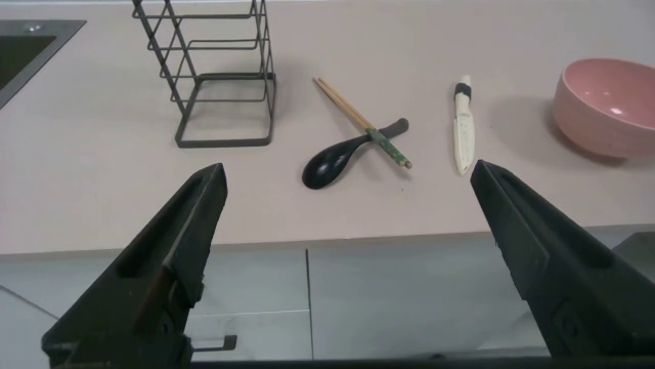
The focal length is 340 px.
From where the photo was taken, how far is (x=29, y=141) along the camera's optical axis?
0.41 metres

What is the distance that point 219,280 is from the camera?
39.6 cm

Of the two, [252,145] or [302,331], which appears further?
[302,331]

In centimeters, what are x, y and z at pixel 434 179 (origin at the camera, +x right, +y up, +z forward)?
(12.3, 1.0, 37.9)

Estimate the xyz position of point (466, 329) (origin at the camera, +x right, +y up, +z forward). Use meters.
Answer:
(0.294, -0.296, 0.696)

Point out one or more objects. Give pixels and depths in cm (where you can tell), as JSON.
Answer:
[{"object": "sink", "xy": [25, 51], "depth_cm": 54.7}, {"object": "white knife", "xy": [465, 122], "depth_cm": 44.1}, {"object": "dark wire rack", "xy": [221, 62]}, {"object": "black spoon", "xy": [343, 162], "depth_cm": 36.0}, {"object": "pink bowl", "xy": [609, 103], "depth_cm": 44.3}]

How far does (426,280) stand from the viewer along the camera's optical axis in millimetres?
451

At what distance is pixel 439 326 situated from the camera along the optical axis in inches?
25.85

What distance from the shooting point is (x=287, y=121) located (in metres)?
0.44

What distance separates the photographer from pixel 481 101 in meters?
0.49

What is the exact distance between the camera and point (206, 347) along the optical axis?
24.28 inches

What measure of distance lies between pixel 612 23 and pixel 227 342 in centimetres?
102.3

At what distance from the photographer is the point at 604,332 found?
0.220ft

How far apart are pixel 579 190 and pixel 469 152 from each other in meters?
0.13

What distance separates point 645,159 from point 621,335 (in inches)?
20.06

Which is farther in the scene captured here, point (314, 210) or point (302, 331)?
point (302, 331)

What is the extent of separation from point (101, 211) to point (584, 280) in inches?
15.44

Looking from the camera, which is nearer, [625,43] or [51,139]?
[51,139]
